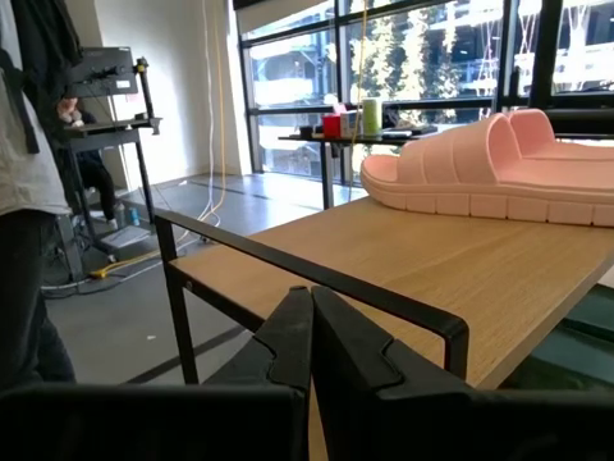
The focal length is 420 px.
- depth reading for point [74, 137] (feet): 8.2
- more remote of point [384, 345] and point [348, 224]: point [348, 224]
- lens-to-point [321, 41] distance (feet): 11.8
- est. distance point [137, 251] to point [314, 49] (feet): 7.6
